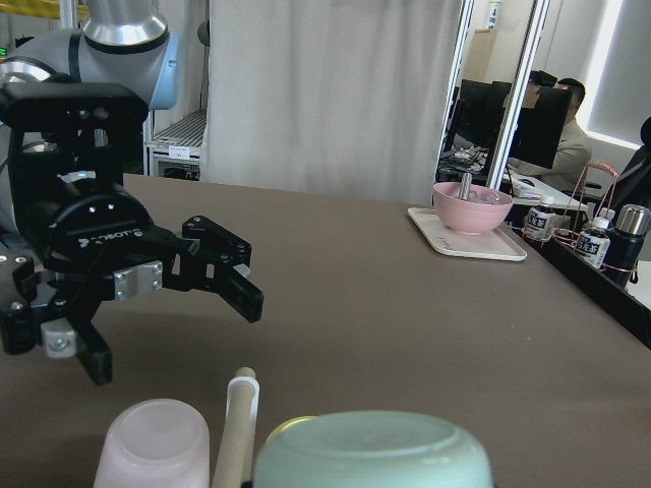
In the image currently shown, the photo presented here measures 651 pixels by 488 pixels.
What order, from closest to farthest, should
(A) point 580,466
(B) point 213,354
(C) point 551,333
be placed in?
1. (A) point 580,466
2. (B) point 213,354
3. (C) point 551,333

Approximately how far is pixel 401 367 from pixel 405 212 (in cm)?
72.3

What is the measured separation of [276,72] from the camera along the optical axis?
71.66 inches

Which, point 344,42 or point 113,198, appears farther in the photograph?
point 344,42

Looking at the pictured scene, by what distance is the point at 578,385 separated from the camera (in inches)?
25.25

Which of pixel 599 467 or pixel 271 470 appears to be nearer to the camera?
pixel 271 470

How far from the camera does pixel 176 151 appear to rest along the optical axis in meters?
1.921

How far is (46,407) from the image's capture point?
19.15 inches

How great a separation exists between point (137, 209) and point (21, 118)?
0.288 ft

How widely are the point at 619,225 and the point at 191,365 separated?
3.178 ft

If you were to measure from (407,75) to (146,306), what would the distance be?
4.845ft

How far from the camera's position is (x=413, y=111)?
187.6 centimetres

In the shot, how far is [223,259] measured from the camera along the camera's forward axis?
13.63 inches

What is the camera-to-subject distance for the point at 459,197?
1219mm

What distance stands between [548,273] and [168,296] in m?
0.773

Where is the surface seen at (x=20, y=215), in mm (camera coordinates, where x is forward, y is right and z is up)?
(332, -217, 19)

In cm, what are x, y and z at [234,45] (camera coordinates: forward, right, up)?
(178.0, -34.9, 74.7)

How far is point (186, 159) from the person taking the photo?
75.97 inches

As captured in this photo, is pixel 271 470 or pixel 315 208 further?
pixel 315 208

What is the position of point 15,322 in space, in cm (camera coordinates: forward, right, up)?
(27.0, -17.9, -4.6)

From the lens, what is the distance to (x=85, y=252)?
0.307 meters

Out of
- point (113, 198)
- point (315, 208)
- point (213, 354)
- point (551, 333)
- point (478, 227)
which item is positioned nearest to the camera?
point (113, 198)

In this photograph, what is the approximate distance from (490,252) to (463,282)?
19.4 cm
